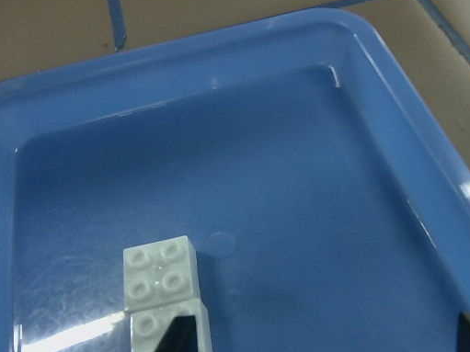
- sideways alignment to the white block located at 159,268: Left 7.6 centimeters
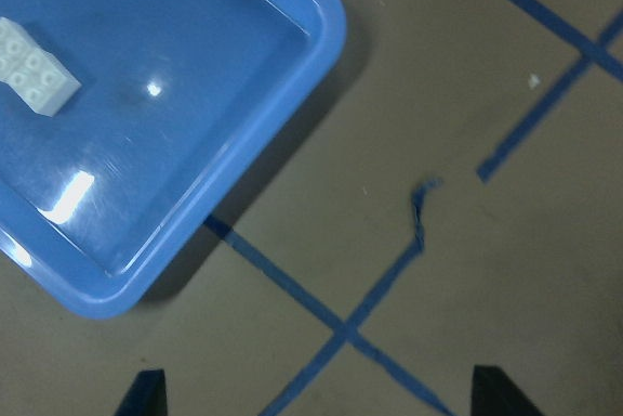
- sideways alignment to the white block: Left 19.5 centimeters
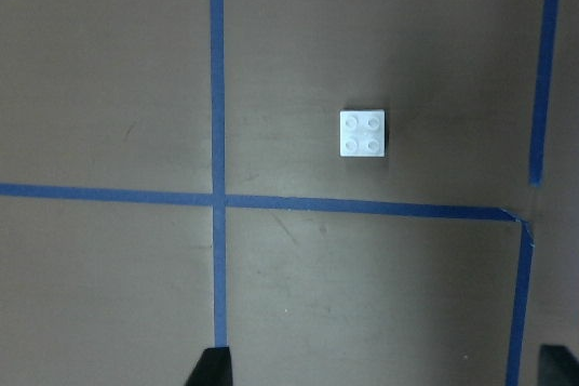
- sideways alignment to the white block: Left 0.5 centimeters
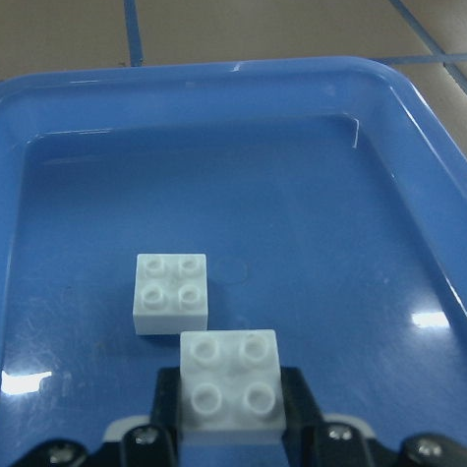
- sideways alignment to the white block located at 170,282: Left 2.3 centimeters
